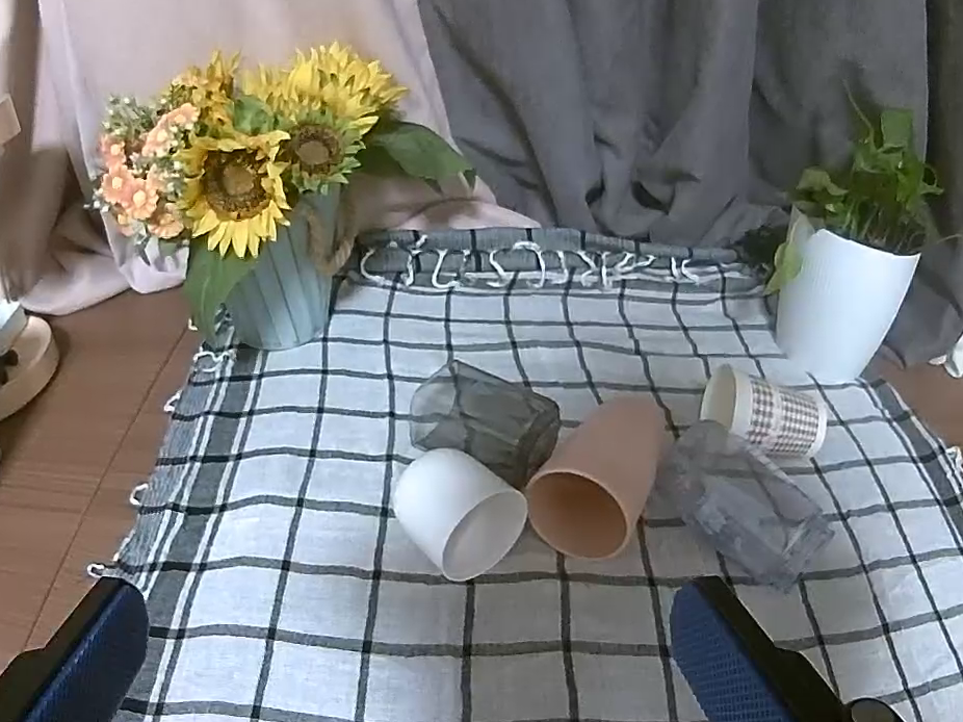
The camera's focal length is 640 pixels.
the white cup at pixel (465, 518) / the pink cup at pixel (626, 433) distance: 0.127 meters
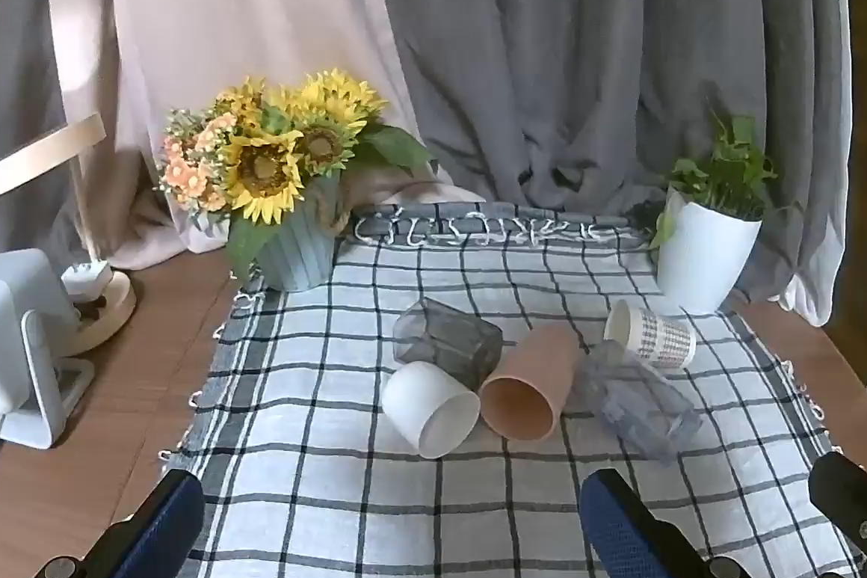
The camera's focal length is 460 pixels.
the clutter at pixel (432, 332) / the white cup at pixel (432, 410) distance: 0.180 meters
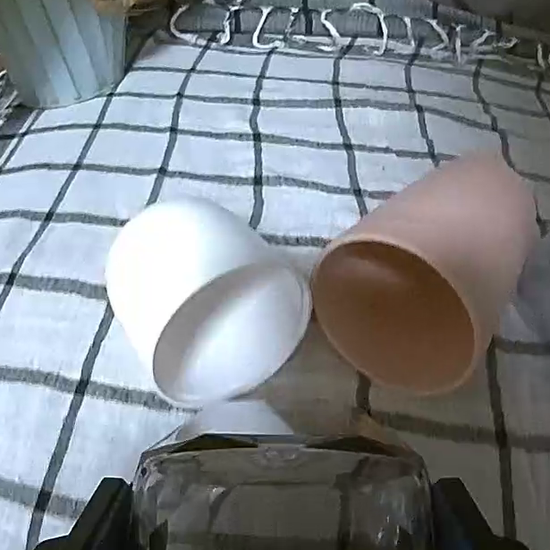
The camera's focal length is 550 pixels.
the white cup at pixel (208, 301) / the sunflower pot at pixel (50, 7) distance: 0.291 meters
